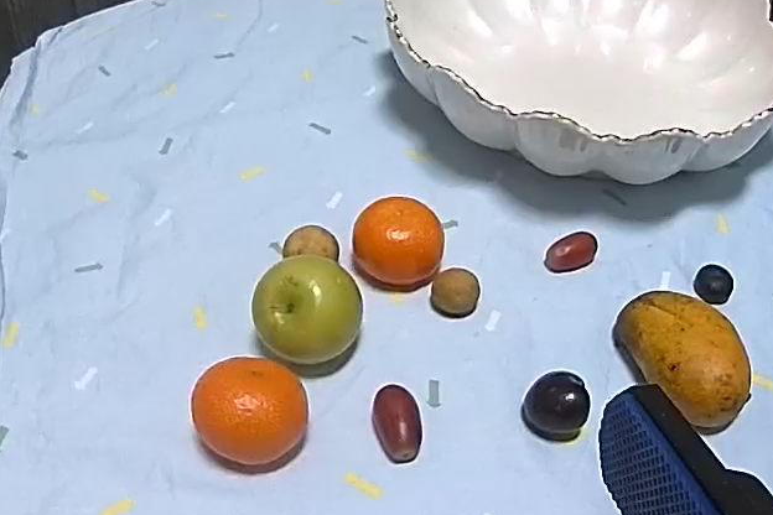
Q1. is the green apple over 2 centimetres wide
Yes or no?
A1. yes

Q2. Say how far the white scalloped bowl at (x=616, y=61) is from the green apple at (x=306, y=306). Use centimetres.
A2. 33.9

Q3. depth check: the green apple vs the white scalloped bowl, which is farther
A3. white scalloped bowl

